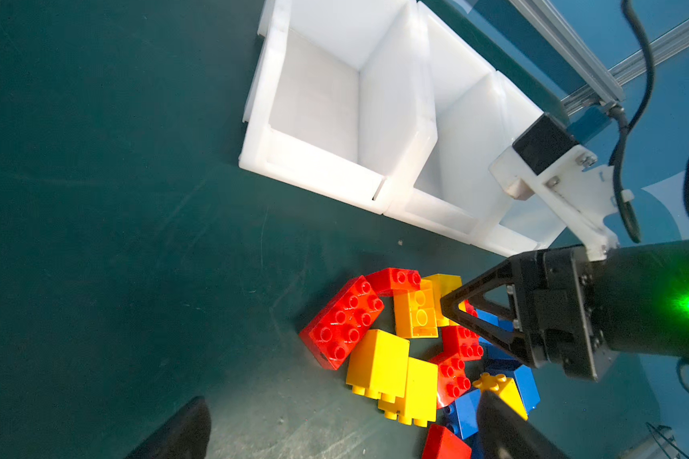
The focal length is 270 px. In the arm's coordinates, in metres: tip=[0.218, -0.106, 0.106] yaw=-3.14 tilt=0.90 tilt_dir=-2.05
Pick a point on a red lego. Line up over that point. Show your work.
Red lego: pixel (331, 335)
Where the gripper would land: (263, 368)
Gap right in the image ≈ 0.038 m
Gap up in the image ≈ 0.019 m
Image right, in the arm's axes = (cos(yaw), sin(yaw)) = (cos(-3.14), sin(-3.14)) = (-1.000, -0.002)
Image up, in the arm's axes = (-sin(yaw), cos(yaw)) = (0.002, -1.000)
Move = gap right · image right + gap up · image up = 0.038 · (-1.000, -0.002) + 0.019 · (0.002, -1.000) = (-0.038, -0.019) m
Goal = tip + move = (0.218, -0.106) + (-0.038, -0.019) = (0.180, -0.125) m
Distance to move = √((-0.038)² + (-0.019)²) = 0.042 m
Lined up to begin with (within 0.02 m)? 0.042 ≥ 0.02, so no
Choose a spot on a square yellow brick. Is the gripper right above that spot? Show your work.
Square yellow brick: pixel (376, 375)
Where the gripper would land: (263, 368)
Gap right in the image ≈ 0.070 m
Gap up in the image ≈ -0.005 m
Image right, in the arm's axes = (cos(yaw), sin(yaw)) = (cos(-3.14), sin(-3.14)) = (-1.000, -0.002)
Image up, in the arm's axes = (-sin(yaw), cos(yaw)) = (0.002, -1.000)
Move = gap right · image right + gap up · image up = 0.070 · (-1.000, -0.002) + (-0.005) · (0.002, -1.000) = (-0.070, 0.005) m
Goal = tip + move = (0.218, -0.106) + (-0.070, 0.005) = (0.148, -0.101) m
Distance to move = √((-0.070)² + 0.005²) = 0.070 m
Lined up (within 0.02 m)? 0.070 ≥ 0.02, so no
